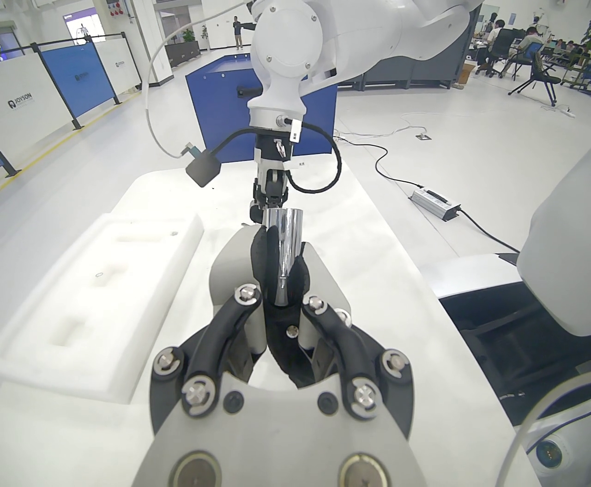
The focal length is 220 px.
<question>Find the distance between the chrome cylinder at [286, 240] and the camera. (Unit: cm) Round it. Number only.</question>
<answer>11</answer>
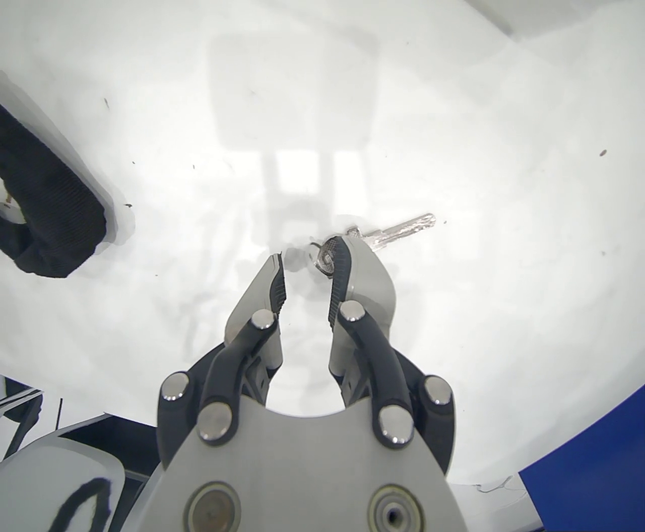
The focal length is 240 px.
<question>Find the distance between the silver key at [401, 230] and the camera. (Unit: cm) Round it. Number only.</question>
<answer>13</answer>
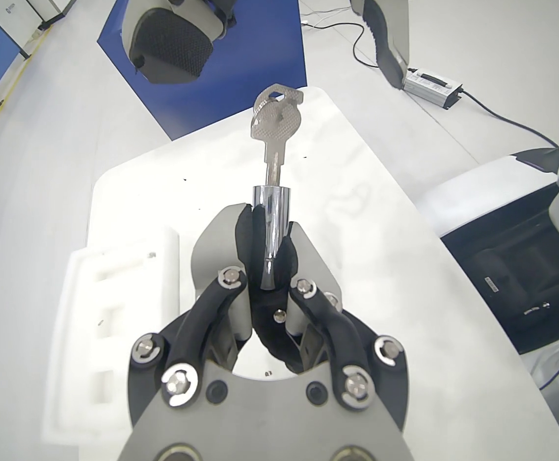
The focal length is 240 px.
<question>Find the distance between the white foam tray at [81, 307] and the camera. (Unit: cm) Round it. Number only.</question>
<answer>36</answer>
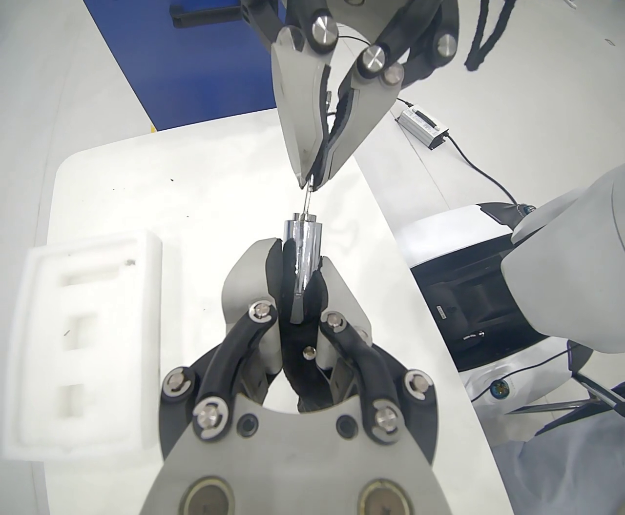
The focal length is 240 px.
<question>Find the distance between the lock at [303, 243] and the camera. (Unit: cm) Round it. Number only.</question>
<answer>11</answer>
